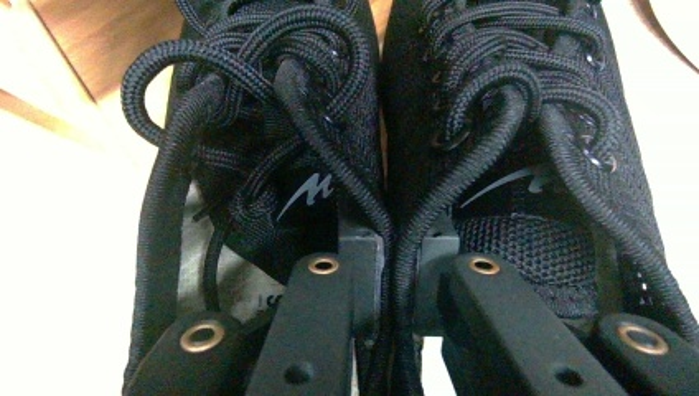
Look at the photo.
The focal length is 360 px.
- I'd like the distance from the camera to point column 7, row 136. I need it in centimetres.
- 23 centimetres.
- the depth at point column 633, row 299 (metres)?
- 0.08 metres.
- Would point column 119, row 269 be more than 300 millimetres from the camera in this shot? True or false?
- False.
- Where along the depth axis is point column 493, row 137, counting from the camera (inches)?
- 3 inches.
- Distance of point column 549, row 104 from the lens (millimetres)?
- 89 millimetres.
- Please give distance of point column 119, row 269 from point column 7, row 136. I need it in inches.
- 5 inches.
